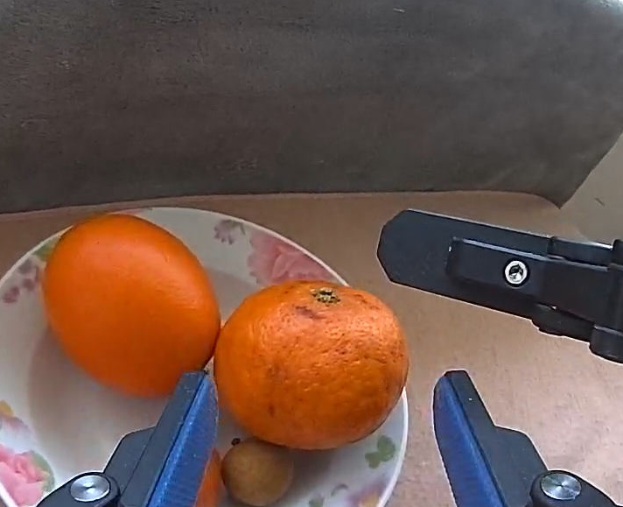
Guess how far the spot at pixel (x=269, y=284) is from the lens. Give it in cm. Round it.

26

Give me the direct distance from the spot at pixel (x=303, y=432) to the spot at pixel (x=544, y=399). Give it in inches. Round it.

7

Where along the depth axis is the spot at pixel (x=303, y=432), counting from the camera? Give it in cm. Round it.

17

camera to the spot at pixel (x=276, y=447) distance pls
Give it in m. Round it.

0.19

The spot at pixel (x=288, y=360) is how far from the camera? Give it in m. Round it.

0.17

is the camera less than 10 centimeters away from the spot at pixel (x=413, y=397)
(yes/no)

No

